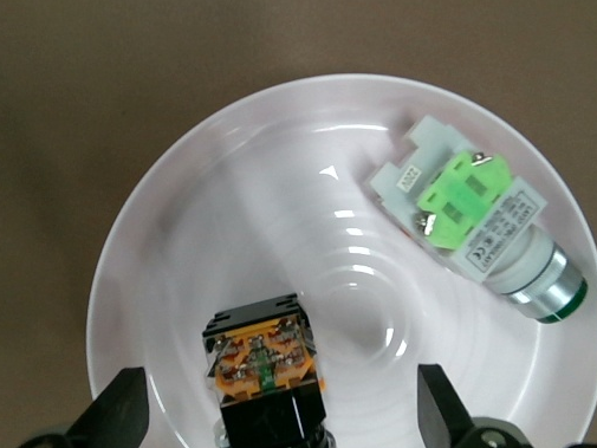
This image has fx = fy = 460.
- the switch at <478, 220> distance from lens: 5.8 inches
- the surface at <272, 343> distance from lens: 6.0 inches
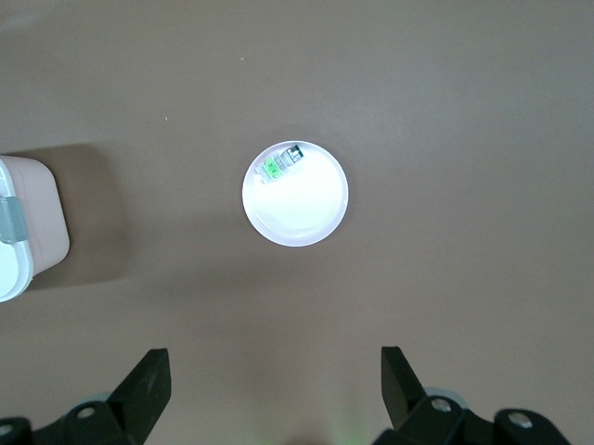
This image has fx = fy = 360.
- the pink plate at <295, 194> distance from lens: 25.3 inches
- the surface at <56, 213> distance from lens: 24.6 inches
